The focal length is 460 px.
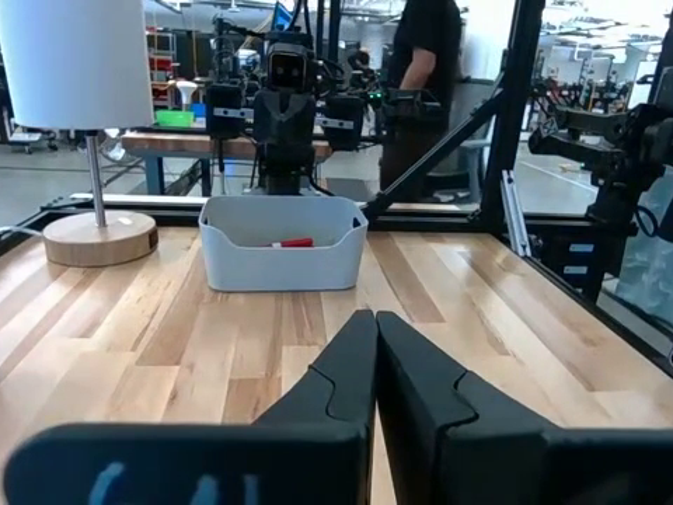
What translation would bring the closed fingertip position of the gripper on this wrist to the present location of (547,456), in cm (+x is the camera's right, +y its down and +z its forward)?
(0.7, -0.3, -7.2)

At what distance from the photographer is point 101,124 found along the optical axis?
0.544 metres

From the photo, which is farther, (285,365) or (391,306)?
(391,306)

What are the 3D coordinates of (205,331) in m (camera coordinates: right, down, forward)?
(-0.129, 0.078, 0.447)

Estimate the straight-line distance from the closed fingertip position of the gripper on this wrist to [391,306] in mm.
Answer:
414

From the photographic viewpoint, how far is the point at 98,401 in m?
0.346

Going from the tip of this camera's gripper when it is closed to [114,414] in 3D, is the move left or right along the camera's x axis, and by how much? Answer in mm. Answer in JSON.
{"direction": "left", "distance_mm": 176}

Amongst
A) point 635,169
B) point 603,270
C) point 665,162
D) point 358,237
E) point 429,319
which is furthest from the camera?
point 603,270

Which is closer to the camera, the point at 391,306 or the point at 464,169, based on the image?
the point at 391,306

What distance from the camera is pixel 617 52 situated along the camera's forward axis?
3597 millimetres

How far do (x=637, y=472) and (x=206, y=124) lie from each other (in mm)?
586

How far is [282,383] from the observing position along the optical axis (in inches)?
14.91

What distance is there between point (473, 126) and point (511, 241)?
0.201 metres

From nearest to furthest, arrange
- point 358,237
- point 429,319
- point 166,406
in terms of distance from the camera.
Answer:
point 166,406 < point 429,319 < point 358,237

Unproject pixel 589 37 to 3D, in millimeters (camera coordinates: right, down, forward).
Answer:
(2048, -1741, 3644)

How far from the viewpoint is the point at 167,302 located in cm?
49.7

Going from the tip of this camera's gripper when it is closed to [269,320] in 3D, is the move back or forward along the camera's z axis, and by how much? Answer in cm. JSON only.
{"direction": "forward", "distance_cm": 36.4}

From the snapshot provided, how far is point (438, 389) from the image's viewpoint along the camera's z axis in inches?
2.69

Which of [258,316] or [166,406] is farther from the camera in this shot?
[258,316]

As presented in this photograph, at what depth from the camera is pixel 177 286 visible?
53.4 cm

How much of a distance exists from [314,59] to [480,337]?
392 mm

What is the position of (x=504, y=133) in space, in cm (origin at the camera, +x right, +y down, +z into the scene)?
(28.0, -19.8, 75.8)

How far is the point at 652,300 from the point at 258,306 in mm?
2549

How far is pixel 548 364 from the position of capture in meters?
0.425

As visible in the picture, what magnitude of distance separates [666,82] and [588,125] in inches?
6.06

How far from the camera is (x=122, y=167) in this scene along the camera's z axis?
366.6cm

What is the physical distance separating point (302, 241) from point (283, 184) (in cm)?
12.1
